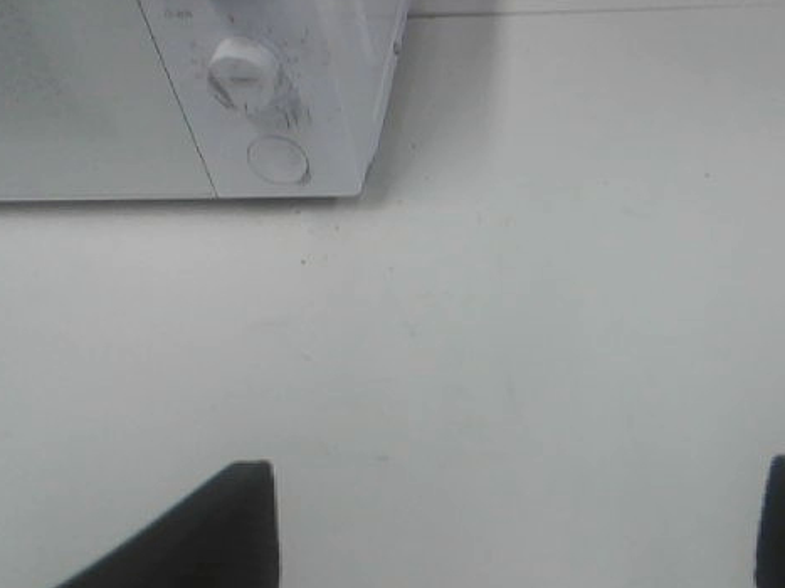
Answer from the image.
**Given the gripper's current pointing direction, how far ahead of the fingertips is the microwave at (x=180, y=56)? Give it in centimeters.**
about 38.5 centimeters

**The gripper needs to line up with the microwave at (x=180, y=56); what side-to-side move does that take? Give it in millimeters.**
left: 176 millimeters

